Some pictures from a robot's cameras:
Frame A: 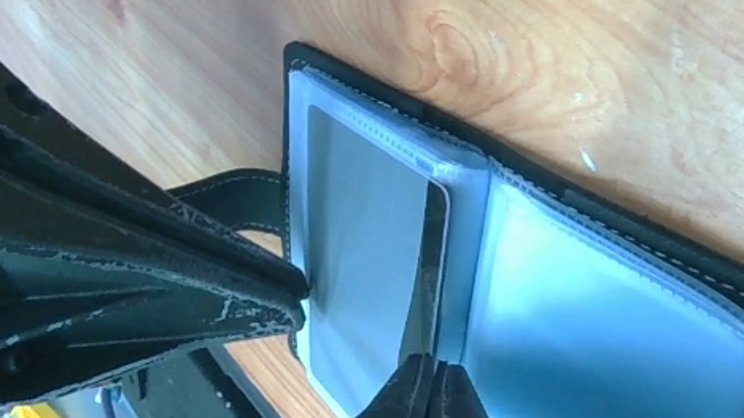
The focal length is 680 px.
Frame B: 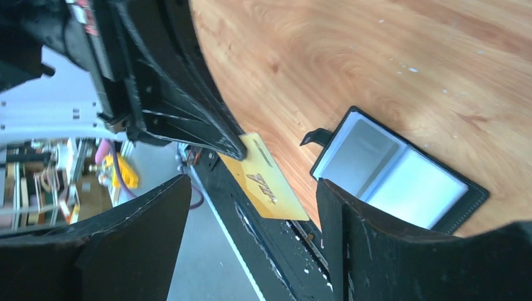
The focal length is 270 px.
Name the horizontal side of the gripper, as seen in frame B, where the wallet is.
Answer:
Right.
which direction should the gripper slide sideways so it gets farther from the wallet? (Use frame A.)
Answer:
Left.
